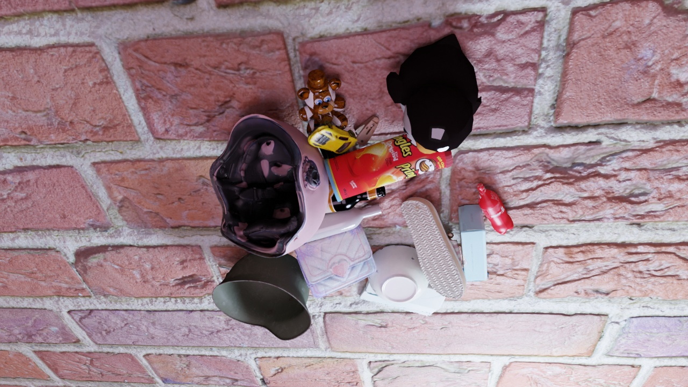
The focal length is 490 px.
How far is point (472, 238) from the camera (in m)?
1.036
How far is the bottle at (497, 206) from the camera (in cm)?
100.4
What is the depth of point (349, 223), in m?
1.025
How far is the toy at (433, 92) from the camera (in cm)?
75.6
